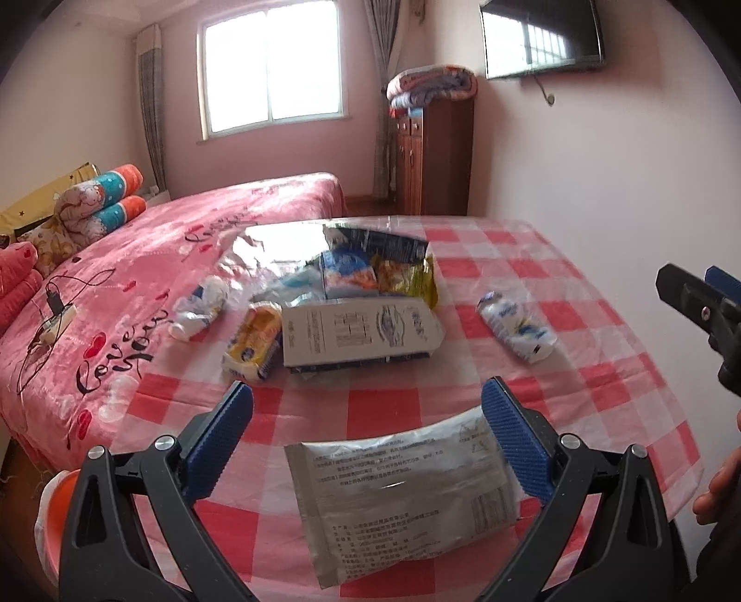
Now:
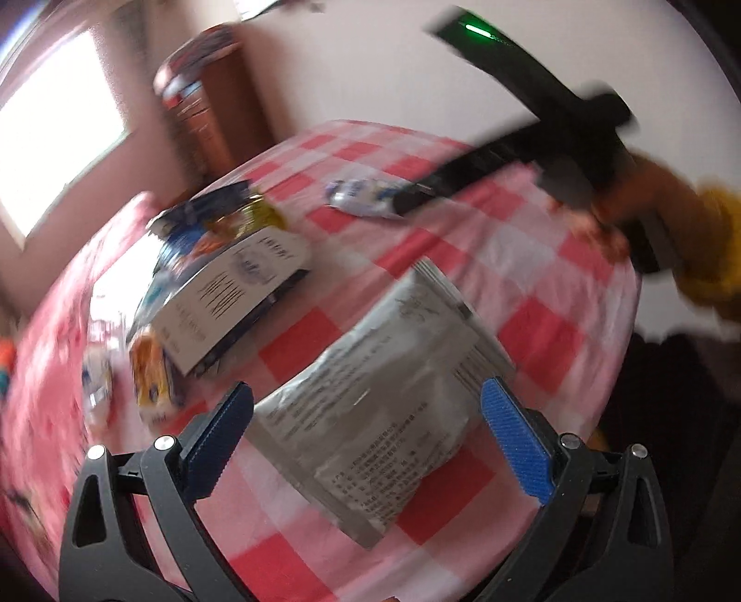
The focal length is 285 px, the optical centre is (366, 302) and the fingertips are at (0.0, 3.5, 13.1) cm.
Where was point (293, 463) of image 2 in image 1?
[313, 500]
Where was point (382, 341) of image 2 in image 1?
[435, 452]
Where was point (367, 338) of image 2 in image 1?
[426, 444]
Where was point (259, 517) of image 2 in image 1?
[252, 494]
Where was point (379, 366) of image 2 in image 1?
[422, 469]
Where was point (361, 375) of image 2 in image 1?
[405, 468]
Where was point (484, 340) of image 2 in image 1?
[508, 486]
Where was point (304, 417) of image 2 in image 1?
[344, 474]
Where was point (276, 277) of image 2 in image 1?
[403, 347]
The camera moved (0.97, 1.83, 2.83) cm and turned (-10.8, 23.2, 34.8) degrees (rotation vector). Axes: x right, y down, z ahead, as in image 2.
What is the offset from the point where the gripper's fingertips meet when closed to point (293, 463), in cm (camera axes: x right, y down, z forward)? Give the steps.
Match in image 1: (313, 500)
Lens distortion: too large to triangulate
Estimated depth: about 11.2 cm
Right of the camera: about -3.3 cm
Down from the camera: about 7.3 cm
Offset = (right, down, depth) - fingertips = (-3.3, 7.3, 11.2) - (0.0, 3.5, 13.1) = (-3.3, 3.8, -1.9) cm
Between the fingers? no
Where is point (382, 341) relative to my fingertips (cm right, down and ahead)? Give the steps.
Match in image 1: (435, 452)
Lens distortion: too large to triangulate
Estimated depth: about 13.5 cm
Right of the camera = (x - centre x) * depth / focal length = (382 - 366) * 13.5 / 285 = 0.8 cm
Down from the camera = (y - centre y) * depth / focal length = (341 - 302) * 13.5 / 285 = 1.8 cm
Offset = (right, down, depth) - fingertips = (0.8, 1.8, 13.5) - (0.0, 3.5, 13.1) = (0.8, -1.7, 0.4) cm
Between the fingers? maybe
